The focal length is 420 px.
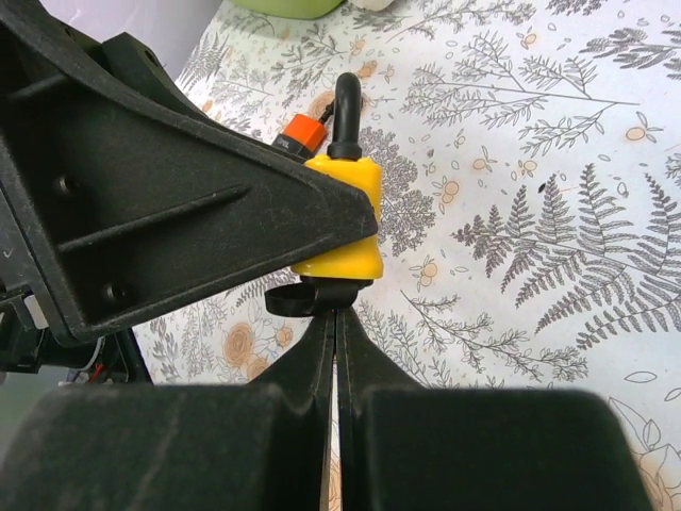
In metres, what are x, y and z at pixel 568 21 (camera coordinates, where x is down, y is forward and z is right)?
(-0.158, 0.274, 0.151)

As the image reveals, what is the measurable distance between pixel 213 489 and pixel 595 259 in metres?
0.24

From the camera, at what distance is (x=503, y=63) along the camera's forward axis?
296mm

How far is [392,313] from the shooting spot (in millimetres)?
290

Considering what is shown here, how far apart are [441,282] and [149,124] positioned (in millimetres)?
208

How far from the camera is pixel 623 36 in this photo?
250mm

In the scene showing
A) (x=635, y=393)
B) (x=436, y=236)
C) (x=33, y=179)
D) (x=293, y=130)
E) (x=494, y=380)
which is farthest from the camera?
(x=293, y=130)

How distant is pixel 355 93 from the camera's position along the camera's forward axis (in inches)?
4.87

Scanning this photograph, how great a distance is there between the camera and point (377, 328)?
0.29 meters

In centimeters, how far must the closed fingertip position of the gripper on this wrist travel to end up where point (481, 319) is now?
13.4

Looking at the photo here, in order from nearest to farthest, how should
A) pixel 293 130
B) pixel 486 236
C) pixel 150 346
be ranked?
pixel 486 236
pixel 293 130
pixel 150 346

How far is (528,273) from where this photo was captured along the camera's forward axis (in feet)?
0.80

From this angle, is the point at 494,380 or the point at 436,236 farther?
the point at 436,236

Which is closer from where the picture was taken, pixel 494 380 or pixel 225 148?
pixel 225 148

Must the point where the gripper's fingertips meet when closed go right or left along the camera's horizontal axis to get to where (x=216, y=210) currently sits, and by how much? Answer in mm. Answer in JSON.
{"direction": "left", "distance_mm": 32}

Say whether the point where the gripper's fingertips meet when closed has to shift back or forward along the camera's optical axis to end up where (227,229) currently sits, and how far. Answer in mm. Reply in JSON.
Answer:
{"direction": "back", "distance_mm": 36}

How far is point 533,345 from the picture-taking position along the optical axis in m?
0.23

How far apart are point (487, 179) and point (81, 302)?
24.6cm

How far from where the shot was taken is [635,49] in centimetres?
24.3

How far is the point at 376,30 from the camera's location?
39.4 cm

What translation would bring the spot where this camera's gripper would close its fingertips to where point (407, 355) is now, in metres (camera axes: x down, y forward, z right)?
(0.043, 0.124, 0.045)

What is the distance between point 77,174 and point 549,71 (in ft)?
0.93

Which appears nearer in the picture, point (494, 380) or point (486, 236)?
point (494, 380)

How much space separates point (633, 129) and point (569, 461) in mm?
263

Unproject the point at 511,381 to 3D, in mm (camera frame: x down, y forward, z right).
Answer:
(67, 230, 94)

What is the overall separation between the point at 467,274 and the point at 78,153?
0.718ft

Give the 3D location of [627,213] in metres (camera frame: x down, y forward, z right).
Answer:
(-0.025, 0.220, 0.152)
